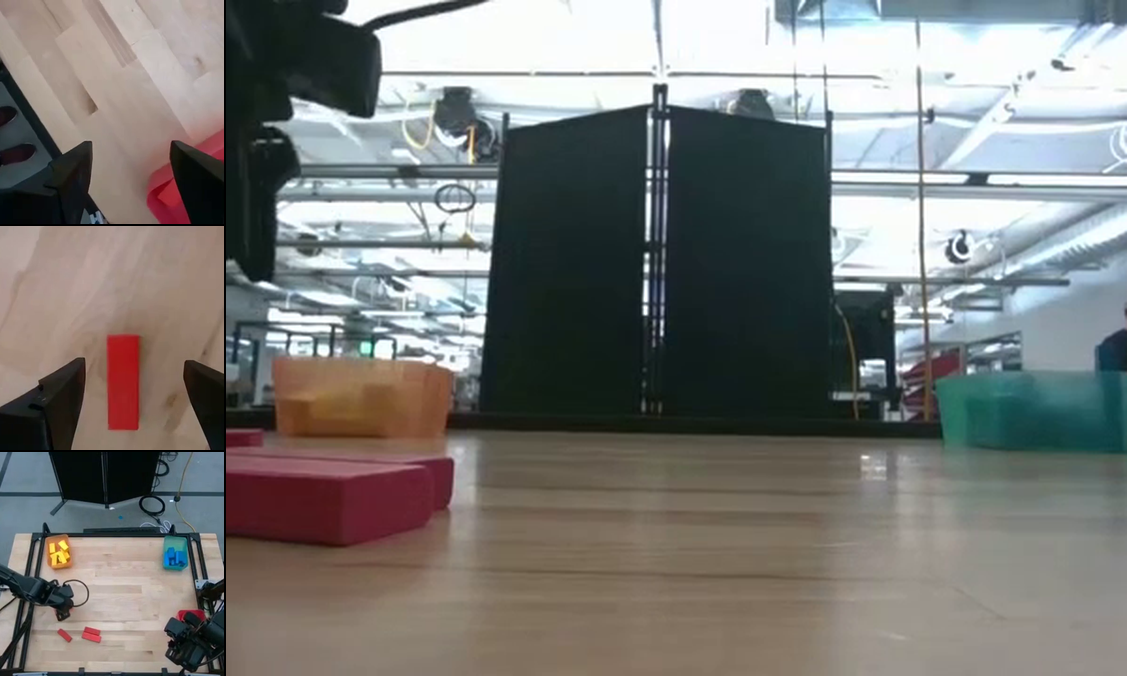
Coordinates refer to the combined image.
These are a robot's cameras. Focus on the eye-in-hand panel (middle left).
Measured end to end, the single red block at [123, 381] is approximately 9.4 cm.
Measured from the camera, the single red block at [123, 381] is 19.9 cm away.
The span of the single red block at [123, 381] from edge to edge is 3.0 cm.
